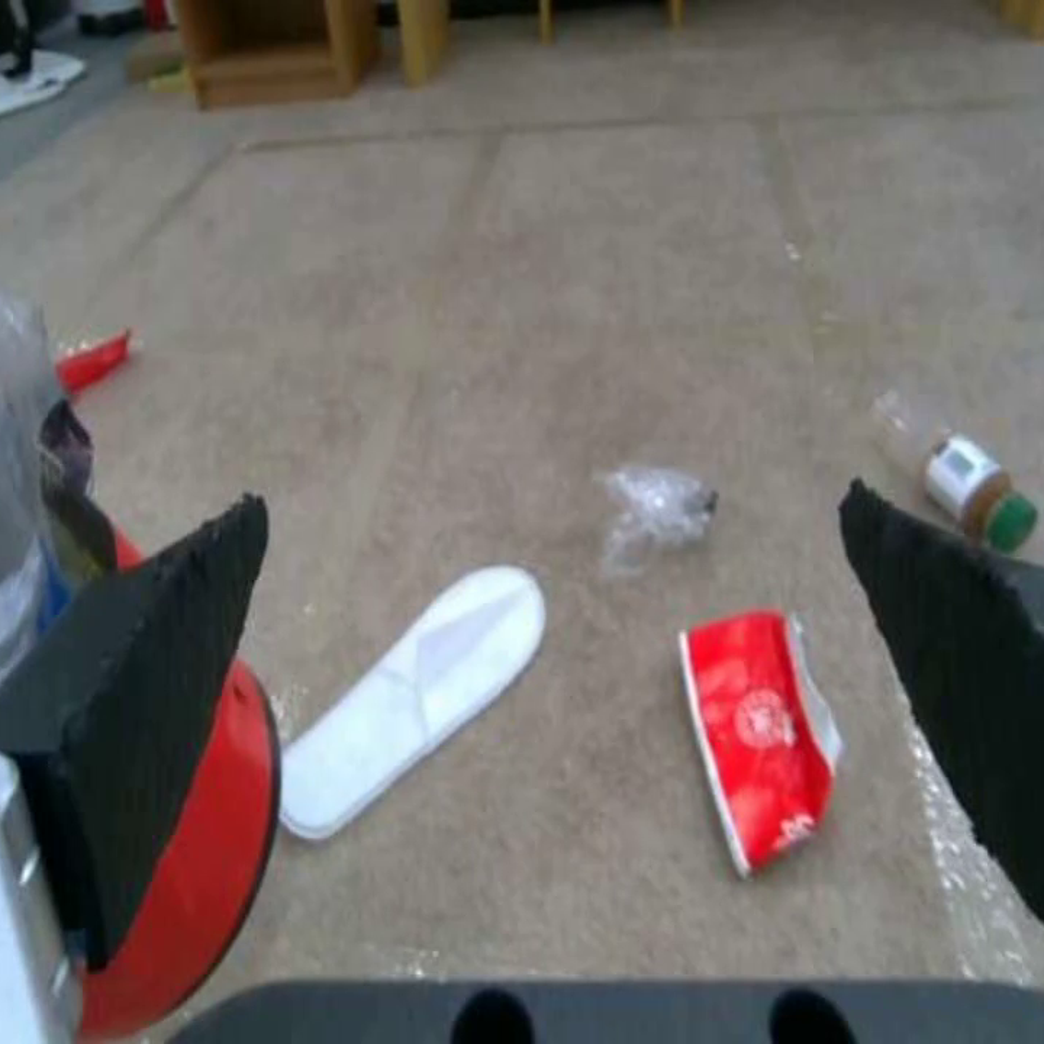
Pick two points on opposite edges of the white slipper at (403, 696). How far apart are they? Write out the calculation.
Real size ≈ 9.0 cm
Edge pixels: (374, 665), (446, 740)
Size in the image = √((446 − 374)² + (740 − 665)²) = 104 px
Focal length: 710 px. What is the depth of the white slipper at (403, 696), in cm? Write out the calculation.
Depth = focal length × real size ÷ size in the image = 710 × 9.0 ÷ 104 = 61.4 cm
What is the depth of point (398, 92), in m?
1.658
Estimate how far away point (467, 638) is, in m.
0.648
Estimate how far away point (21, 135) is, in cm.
177.3
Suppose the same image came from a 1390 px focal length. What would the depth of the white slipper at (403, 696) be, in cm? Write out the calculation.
Depth = focal length × real size ÷ size in the image = 1390 × 9.0 ÷ 104 = 120.3 cm
